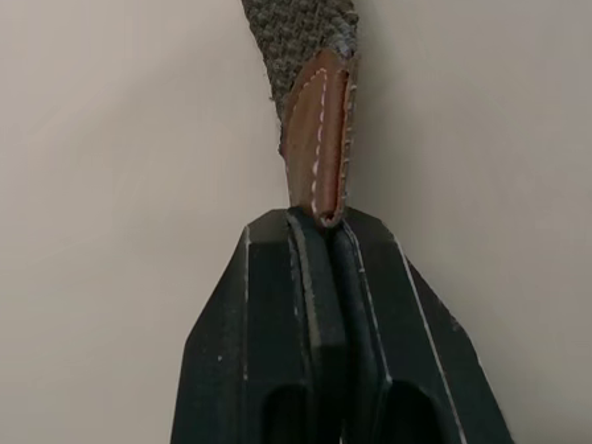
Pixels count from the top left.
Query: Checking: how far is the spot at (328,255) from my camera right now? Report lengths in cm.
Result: 7 cm
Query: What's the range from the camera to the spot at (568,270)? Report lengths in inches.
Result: 4 in
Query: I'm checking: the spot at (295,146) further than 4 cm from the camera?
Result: yes
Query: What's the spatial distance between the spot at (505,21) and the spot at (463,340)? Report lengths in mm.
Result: 67 mm
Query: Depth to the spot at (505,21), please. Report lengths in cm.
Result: 10 cm
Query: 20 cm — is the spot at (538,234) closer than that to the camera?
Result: yes
